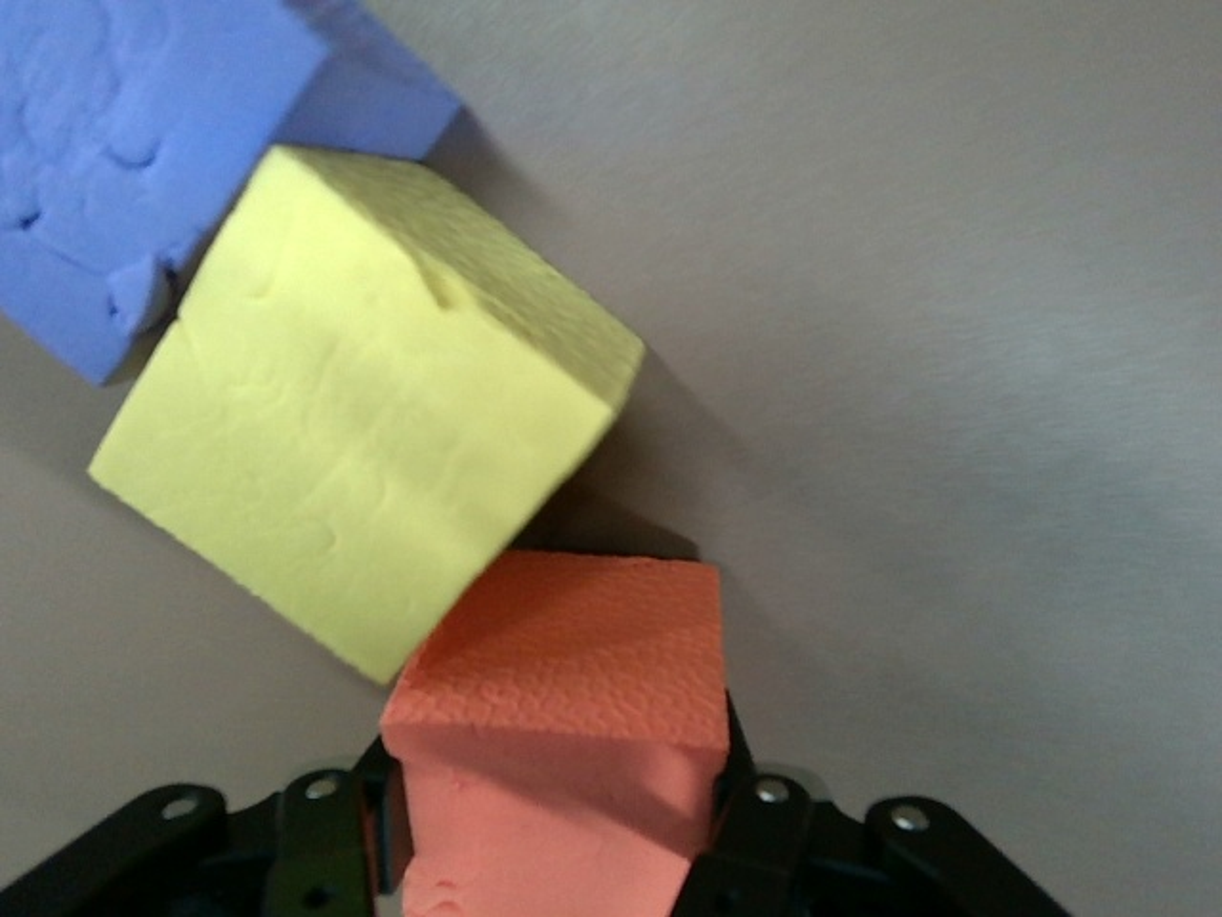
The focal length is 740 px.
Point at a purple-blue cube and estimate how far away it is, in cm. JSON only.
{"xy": [144, 165], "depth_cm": 10.0}
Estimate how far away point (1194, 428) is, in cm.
15.6
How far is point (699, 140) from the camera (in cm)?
14.5
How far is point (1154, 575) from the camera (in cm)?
16.9
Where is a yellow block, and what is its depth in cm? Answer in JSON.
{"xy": [365, 394], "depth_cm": 10.7}
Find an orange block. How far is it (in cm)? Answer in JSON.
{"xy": [566, 738], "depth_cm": 12.2}
